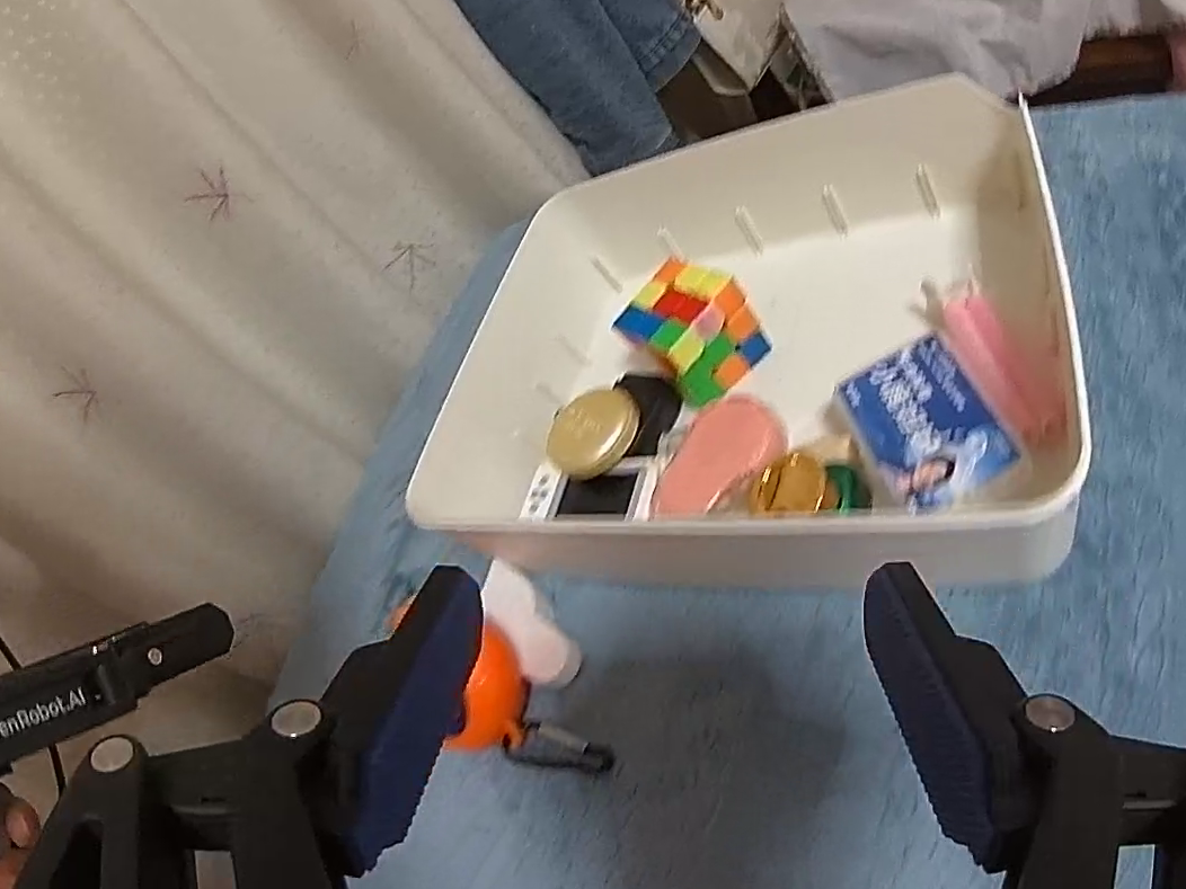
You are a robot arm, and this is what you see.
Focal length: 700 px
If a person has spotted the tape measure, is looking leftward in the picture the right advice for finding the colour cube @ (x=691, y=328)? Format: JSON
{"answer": "no"}
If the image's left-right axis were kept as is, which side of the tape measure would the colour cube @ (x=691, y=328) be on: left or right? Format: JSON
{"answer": "right"}
